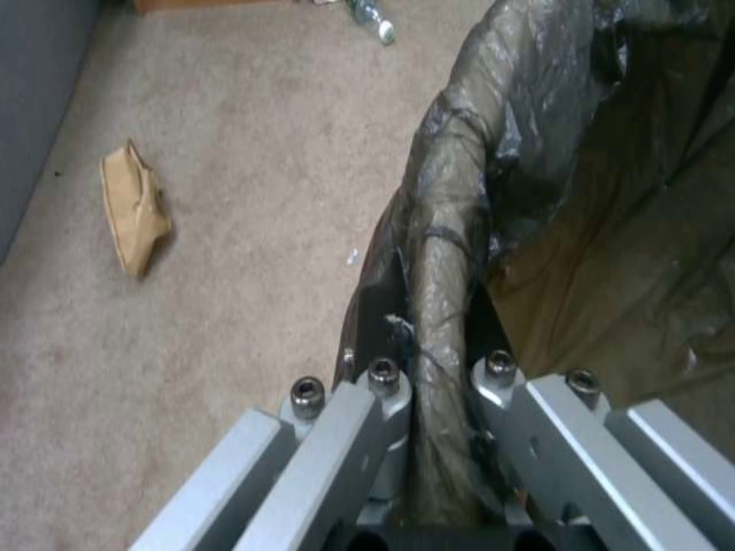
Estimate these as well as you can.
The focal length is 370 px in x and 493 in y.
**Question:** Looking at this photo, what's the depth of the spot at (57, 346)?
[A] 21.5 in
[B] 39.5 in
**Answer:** A

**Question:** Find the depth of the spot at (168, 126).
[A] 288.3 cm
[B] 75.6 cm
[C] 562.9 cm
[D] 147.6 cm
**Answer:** B

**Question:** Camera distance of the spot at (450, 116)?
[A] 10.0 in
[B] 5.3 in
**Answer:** B

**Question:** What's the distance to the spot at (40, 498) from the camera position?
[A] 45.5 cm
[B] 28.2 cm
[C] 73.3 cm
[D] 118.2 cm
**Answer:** A

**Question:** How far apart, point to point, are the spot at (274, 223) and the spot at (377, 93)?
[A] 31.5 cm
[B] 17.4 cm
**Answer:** A

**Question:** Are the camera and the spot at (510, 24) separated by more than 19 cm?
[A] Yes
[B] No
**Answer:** B

